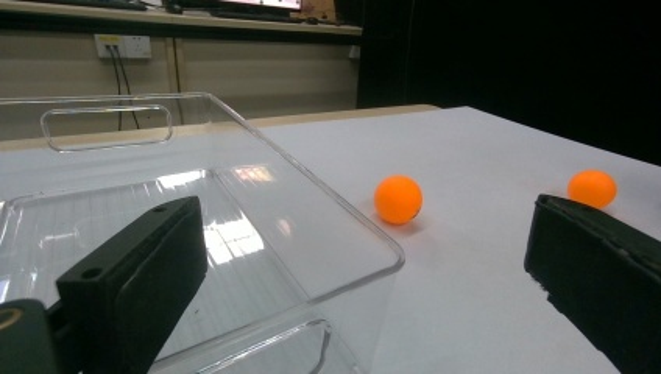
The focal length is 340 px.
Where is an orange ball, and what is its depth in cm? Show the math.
Location: (398, 192)
Opposite edges: (398, 175), (398, 223)
Size in the image = 223 - 175 = 48 px
Actual size: about 3.9 cm
Distance from the camera = focal length * actual size / size in the image = 340 * 3.9 / 48 = 27.6 cm
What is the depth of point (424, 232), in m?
0.282
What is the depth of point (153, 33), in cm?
124.5
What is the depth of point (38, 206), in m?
0.258
